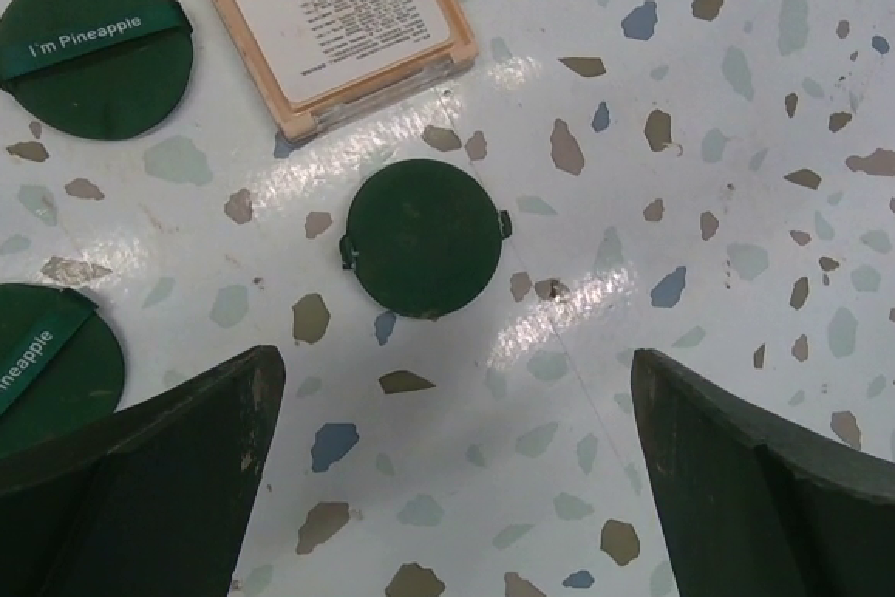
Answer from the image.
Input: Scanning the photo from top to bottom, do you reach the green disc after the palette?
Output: yes
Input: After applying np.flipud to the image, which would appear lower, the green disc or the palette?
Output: the palette
